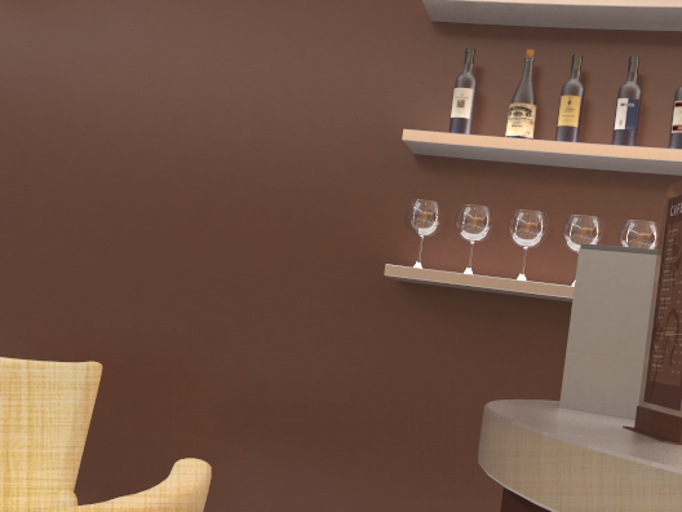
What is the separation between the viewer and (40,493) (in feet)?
9.89

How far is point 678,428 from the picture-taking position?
1.75 m

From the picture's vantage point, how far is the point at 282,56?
3909 mm

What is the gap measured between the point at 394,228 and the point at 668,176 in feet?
2.81

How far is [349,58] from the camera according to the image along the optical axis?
3880mm

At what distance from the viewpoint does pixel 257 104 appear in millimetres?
3904

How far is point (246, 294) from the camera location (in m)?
3.86

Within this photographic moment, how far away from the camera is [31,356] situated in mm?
3876

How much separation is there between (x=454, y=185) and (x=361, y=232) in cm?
34

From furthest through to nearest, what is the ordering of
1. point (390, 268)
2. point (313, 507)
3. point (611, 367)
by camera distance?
point (313, 507) → point (390, 268) → point (611, 367)

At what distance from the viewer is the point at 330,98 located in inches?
153

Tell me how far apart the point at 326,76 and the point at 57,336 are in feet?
4.20

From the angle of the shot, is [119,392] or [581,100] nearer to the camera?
[581,100]

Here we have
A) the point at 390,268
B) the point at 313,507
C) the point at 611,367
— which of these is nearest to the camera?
the point at 611,367

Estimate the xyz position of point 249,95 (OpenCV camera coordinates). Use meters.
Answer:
(-0.31, -0.55, 3.91)

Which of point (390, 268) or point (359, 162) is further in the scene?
point (359, 162)

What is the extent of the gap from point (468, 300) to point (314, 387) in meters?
0.58

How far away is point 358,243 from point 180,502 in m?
2.60

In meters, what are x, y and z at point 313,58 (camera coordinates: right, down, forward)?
(-0.10, -0.67, 3.90)

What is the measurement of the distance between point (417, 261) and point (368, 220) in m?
0.26

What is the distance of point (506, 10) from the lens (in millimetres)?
3634

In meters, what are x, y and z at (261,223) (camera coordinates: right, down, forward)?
(-0.27, -0.11, 3.87)
